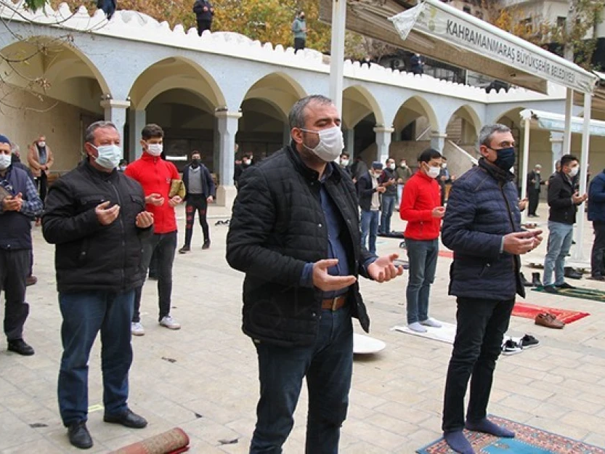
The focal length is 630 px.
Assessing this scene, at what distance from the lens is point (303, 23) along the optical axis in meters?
21.5

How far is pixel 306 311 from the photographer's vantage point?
2.44 meters

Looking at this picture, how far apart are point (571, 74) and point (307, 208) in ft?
22.5

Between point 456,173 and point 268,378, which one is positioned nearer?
point 268,378

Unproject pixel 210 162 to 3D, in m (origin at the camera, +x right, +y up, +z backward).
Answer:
(-3.91, 2.77, -27.10)

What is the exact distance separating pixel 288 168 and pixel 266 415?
3.21 ft

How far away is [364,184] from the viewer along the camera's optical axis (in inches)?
441

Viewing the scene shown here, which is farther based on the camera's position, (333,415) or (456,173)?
(456,173)

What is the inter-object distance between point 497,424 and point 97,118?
20.9 metres

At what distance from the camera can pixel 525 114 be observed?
1401 cm

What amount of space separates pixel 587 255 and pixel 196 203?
713 centimetres

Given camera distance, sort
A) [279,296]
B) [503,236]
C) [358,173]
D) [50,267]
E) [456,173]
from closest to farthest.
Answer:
[279,296] < [503,236] < [50,267] < [358,173] < [456,173]

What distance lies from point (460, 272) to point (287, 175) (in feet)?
4.95

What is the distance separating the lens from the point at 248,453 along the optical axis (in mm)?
3405

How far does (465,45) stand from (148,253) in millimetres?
3417

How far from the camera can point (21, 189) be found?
16.3ft

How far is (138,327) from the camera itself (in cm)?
580

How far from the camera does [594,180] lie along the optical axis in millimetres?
8941

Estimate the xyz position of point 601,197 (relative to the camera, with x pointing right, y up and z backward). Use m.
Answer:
(4.22, 0.42, -8.79)

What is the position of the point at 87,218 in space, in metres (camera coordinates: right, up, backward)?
(-1.14, 0.05, -3.36)

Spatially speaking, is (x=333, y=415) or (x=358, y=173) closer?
(x=333, y=415)

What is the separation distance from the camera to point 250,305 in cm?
252

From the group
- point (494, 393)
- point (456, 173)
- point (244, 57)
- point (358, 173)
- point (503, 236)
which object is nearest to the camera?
point (503, 236)
